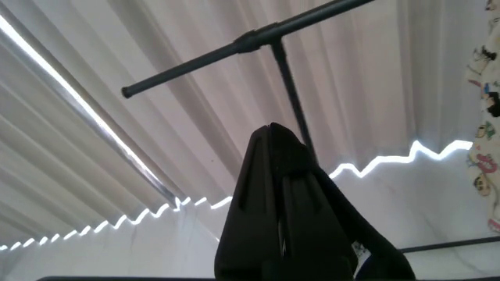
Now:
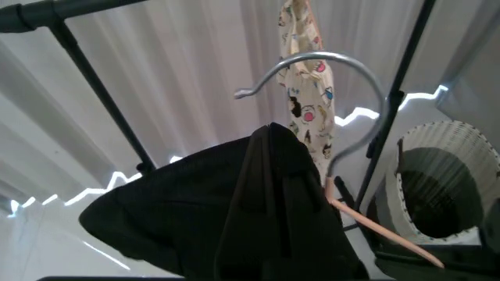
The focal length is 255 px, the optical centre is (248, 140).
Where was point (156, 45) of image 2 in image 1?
[305, 60]
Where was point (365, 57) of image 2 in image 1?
out of view
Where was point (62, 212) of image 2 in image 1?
[209, 214]
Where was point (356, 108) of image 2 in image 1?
out of view
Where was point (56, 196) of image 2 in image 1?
[205, 199]
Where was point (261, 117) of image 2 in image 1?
[405, 127]
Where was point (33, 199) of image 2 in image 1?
[189, 199]
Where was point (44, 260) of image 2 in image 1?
[196, 252]
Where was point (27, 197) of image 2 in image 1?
[185, 196]
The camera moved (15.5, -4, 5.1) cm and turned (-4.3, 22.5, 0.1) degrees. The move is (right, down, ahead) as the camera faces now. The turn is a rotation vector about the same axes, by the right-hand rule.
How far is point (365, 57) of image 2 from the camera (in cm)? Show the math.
In image 1: out of view, so can't triangulate
Depth ≈ 116.5 cm
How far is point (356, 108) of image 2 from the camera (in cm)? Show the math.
In image 1: out of view, so can't triangulate
Depth ≈ 141.1 cm
